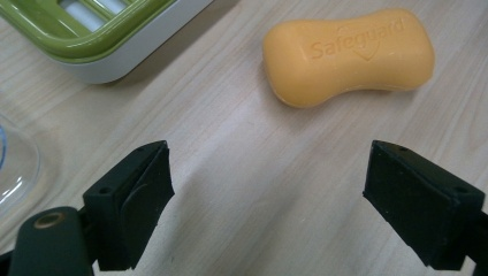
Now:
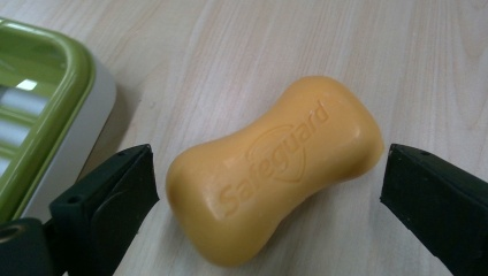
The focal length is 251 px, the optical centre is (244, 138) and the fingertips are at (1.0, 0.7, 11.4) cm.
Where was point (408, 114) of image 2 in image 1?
[453, 77]
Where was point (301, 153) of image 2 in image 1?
[376, 43]
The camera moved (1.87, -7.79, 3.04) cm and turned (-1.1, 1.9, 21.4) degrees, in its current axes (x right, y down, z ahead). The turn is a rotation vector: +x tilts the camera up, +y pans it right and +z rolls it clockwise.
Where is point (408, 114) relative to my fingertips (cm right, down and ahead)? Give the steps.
Same point in image 1: (453, 77)
Lens distortion: small
With the camera's turn undone = (453, 77) rotated by (1.1, -1.9, -21.4) degrees = (404, 4)
Shift in y = 4 − 114 = -110 px
Pixels from centre = 4 − 138 = -134 px
Depth = (focal length × move down − pixels from centre × move ahead) ÷ shift = (251 × (-7.79) − (-134) × 3.04) ÷ (-110) = (-1955.29 − (-407.36)) ÷ (-110) = -1547.93 ÷ (-110) = 14.1 cm
Right of the camera = (x − centre x) × depth ÷ focal length = (408 − 244) × 14.1 ÷ 251 = 9.2 cm
Down from the camera = (y − centre y) × depth ÷ focal length = (114 − 138) × 14.1 ÷ 251 = -1.3 cm
From the fingertips = (right, down, depth) − fingertips = (9.2, -1.3, 14.1) − (1.0, 0.7, 11.4) = (8.2, -2.0, 2.7) cm
Between the fingers? no
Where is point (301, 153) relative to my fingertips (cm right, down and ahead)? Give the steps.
Same point in image 1: (376, 43)
Lens distortion: small
With the camera's turn undone = (376, 43) rotated by (1.1, -1.9, -21.4) degrees = (323, -1)
Shift in y = -1 − 153 = -154 px
Pixels from centre = -1 − 138 = -139 px
Depth = (focal length × move down − pixels from centre × move ahead) ÷ shift = (251 × (-7.79) − (-139) × 3.04) ÷ (-154) = (-1955.29 − (-422.56)) ÷ (-154) = -1532.73 ÷ (-154) = 10.0 cm
Right of the camera = (x − centre x) × depth ÷ focal length = (301 − 244) × 10.0 ÷ 251 = 2.3 cm
Down from the camera = (y − centre y) × depth ÷ focal length = (153 − 138) × 10.0 ÷ 251 = 0.6 cm
From the fingertips = (right, down, depth) − fingertips = (2.3, 0.6, 10.0) − (1.0, 0.7, 11.4) = (1.3, -0.1, -1.4) cm
Between the fingers? yes
